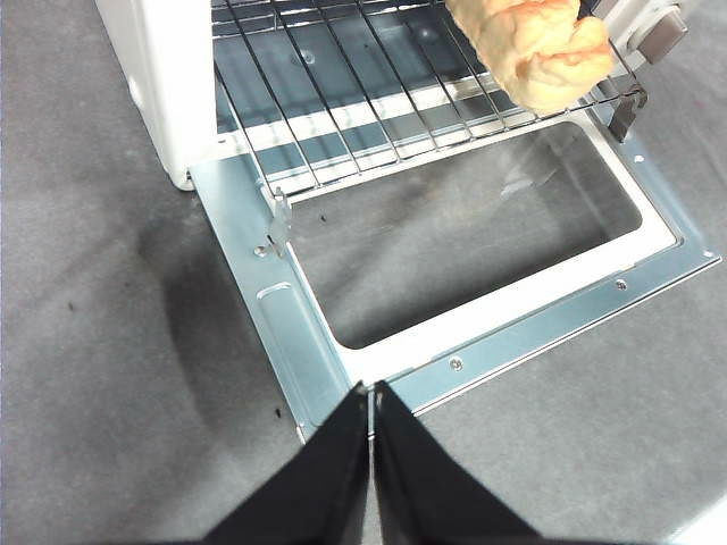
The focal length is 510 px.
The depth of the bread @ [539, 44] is 269 millimeters.
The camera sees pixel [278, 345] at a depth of 248 millimeters.
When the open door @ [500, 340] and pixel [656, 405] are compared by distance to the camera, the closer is the open door @ [500, 340].
